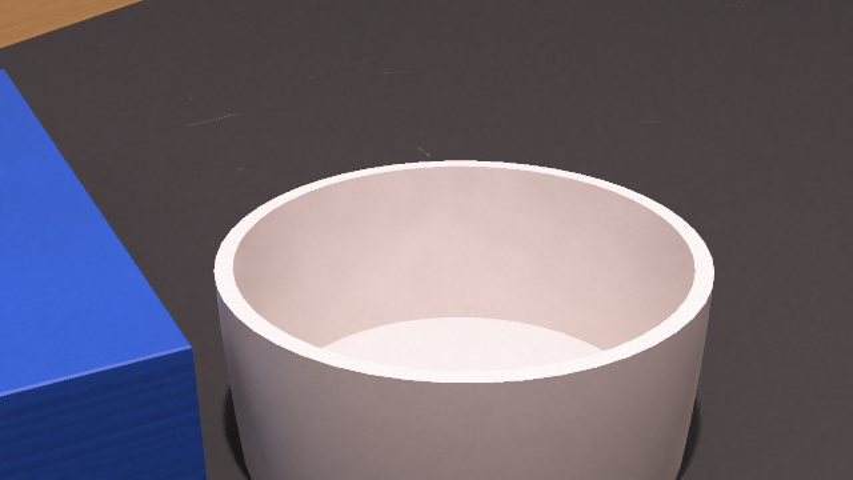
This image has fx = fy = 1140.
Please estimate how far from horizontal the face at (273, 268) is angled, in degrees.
Approx. 88°.
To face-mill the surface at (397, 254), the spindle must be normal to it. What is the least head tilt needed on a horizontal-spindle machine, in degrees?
Approx. 3°.
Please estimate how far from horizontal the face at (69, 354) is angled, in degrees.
Approx. 0°.
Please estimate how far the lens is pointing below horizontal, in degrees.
Approx. 25°.
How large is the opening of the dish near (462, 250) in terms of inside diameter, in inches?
Approx. 3.9 inches.
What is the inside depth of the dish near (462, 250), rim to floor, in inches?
Approx. 1.7 inches.
